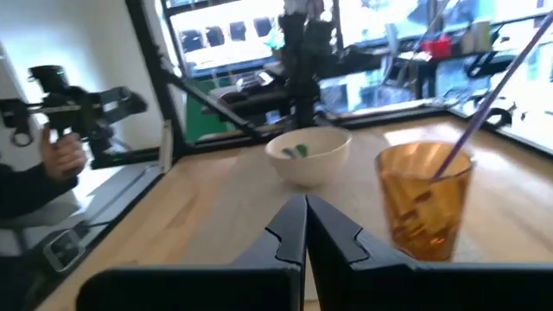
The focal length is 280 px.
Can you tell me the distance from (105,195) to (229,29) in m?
3.164

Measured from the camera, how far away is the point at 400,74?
3.371 metres

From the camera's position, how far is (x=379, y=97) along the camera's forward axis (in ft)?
11.309

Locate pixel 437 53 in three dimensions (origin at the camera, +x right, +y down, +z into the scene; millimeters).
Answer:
(1374, -900, 2436)

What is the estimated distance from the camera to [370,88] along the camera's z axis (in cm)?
341.8

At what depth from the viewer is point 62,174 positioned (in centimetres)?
52.6

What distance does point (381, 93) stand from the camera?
3433mm

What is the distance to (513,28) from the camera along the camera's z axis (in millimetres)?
2808

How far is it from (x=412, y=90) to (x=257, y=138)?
2.951 metres

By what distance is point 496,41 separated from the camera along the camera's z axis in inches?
98.89

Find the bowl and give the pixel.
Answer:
(308, 154)

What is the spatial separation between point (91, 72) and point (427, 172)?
3.365 m

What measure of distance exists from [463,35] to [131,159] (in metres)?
2.678

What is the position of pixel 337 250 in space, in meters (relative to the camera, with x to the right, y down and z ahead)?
(0.013, 0.022, 0.065)

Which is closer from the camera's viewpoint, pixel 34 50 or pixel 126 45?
pixel 34 50

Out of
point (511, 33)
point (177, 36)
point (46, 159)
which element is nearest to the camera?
point (46, 159)

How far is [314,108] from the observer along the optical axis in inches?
29.23

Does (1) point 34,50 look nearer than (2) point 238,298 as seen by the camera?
No
